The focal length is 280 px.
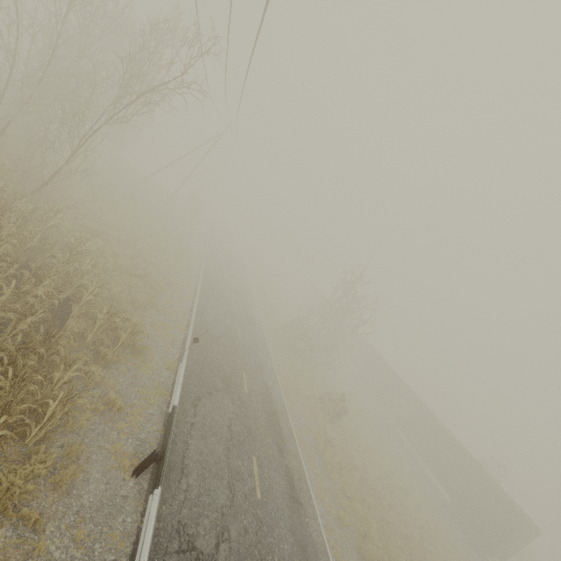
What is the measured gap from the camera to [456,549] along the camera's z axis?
68.0 ft

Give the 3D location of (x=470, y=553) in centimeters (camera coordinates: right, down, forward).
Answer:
(1473, 2119, 2177)

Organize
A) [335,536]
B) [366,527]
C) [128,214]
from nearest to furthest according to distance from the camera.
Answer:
[335,536]
[366,527]
[128,214]

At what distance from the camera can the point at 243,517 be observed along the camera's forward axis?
8219 mm

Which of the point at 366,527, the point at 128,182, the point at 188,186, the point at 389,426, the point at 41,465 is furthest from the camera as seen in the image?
the point at 188,186

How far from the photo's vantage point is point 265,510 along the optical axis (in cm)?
906

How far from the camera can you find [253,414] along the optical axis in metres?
12.9

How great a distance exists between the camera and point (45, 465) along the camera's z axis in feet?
17.1

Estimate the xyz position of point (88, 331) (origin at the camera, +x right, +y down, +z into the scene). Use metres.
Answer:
(-6.02, 1.60, 8.77)

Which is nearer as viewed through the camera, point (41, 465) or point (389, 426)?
point (41, 465)

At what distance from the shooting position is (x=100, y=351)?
336 inches

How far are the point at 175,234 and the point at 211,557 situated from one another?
945 inches

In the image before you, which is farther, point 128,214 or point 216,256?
point 216,256

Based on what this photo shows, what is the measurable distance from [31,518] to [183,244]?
22.7m

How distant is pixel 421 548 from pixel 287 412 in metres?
10.4

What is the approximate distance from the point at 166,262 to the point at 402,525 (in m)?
21.6

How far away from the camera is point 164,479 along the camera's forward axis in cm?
736

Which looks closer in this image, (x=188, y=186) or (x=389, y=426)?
(x=389, y=426)

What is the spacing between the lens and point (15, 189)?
39.7 feet

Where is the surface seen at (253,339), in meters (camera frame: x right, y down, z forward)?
(-1.98, 4.38, 20.75)

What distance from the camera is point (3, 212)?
8.72 meters
